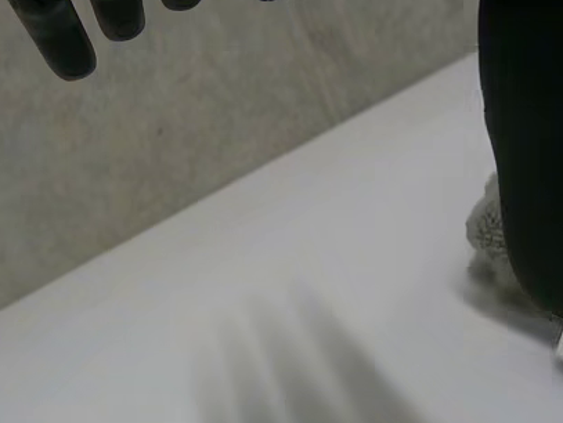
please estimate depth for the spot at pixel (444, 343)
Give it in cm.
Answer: 23.7 cm.
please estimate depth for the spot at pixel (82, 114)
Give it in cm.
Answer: 47.8 cm.
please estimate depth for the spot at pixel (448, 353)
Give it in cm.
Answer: 23.1 cm.
